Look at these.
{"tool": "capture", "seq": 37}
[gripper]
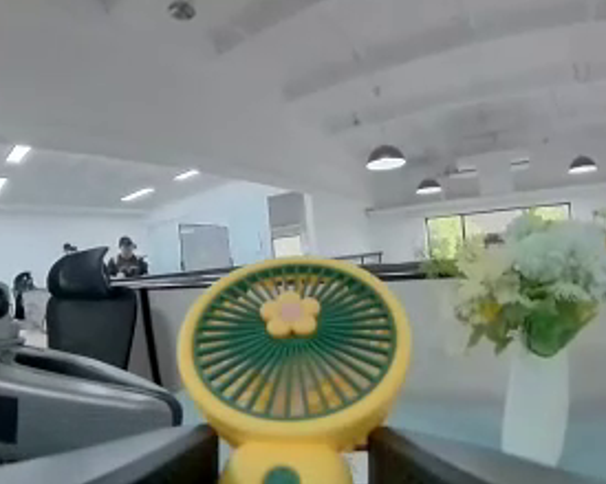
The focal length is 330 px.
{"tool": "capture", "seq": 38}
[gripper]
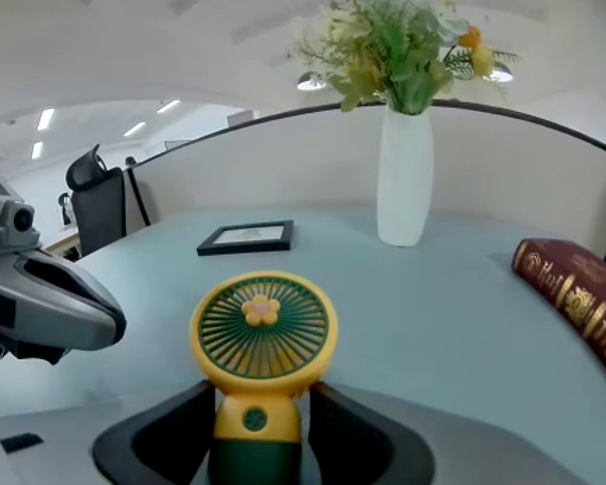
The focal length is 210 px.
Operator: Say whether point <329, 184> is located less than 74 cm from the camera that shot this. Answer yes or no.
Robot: Yes
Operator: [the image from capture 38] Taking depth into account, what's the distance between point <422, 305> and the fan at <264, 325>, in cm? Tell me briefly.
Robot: About 16.5 cm apart.
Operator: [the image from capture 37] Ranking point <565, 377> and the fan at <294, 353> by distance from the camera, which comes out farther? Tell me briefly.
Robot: Point <565, 377> is farther.
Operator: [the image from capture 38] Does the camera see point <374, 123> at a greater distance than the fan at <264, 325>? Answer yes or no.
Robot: Yes
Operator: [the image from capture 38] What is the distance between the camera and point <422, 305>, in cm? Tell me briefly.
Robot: Estimated at 18.8 cm.
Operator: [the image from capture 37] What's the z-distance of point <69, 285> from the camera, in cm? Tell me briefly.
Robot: Somewhere near 102.1 cm.
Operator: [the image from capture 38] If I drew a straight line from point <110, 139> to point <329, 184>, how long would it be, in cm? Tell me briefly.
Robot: Approximately 572.5 cm.
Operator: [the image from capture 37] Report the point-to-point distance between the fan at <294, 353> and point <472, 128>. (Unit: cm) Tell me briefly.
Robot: About 659.5 cm.
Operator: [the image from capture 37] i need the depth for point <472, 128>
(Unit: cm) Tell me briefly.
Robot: 555.2 cm, roughly.
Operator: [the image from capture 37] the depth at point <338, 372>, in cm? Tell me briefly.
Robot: I'd say 10.1 cm.
